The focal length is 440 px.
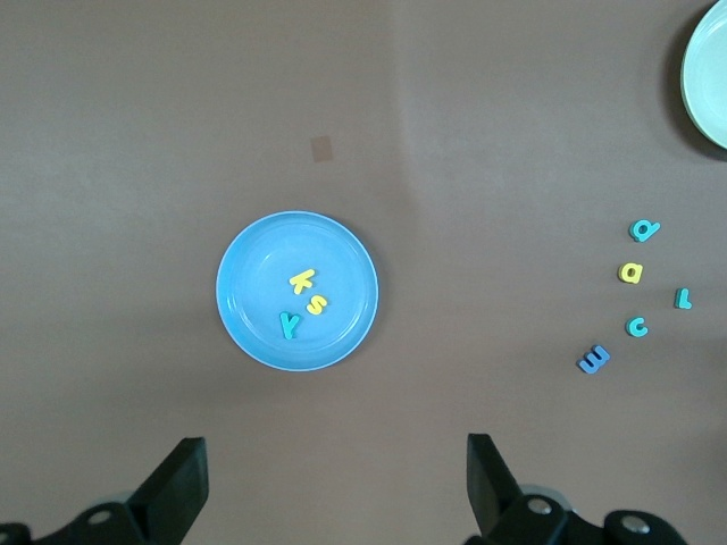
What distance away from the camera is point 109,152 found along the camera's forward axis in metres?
0.541

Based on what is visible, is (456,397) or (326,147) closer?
(326,147)

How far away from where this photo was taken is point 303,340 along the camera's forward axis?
1.850ft

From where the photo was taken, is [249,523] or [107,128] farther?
[249,523]

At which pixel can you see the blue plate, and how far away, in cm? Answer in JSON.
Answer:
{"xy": [342, 284], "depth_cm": 55.5}

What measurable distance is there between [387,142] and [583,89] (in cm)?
24.7

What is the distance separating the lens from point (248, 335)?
0.554 metres

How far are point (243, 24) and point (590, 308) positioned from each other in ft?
1.825

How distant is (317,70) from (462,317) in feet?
1.163

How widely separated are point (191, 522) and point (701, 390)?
0.672m

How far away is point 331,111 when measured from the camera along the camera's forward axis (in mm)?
536

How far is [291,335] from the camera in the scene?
559 millimetres

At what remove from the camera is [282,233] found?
1.786ft

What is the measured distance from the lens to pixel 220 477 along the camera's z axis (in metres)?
0.592

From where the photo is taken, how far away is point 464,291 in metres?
0.563

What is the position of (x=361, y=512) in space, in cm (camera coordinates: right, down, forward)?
(-0.7, 32.2, 59.9)

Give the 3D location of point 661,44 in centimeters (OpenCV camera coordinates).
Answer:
(35.6, -28.1, 52.8)

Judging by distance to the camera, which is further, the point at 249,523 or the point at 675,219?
the point at 249,523
